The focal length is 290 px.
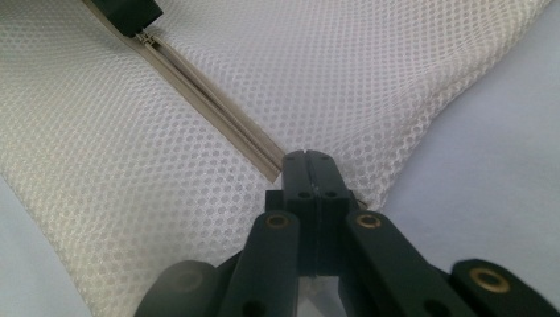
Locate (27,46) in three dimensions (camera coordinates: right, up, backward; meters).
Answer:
(-0.133, 0.059, -0.150)

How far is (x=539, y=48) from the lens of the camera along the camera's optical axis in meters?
0.14

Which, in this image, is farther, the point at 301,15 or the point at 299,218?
the point at 301,15

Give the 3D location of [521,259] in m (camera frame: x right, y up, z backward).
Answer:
(0.083, -0.034, -0.097)

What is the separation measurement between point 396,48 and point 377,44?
1.0 centimetres

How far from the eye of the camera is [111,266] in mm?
86

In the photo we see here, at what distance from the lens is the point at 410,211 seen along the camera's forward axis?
0.11 m

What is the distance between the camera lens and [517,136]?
0.12 m

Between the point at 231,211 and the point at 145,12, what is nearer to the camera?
the point at 231,211

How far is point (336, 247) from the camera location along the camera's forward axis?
0.249 ft

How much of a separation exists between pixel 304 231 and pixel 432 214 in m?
0.06

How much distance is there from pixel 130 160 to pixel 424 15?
0.509 ft

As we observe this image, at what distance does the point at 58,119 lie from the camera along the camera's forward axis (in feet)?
0.39

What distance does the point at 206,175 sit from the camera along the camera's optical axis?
0.10m

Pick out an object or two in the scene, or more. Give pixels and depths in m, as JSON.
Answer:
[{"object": "closed zipper", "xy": [205, 99], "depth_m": 0.125}]

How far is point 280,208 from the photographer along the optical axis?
0.08m

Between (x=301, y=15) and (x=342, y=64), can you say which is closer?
(x=342, y=64)

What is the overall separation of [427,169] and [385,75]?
4.6cm
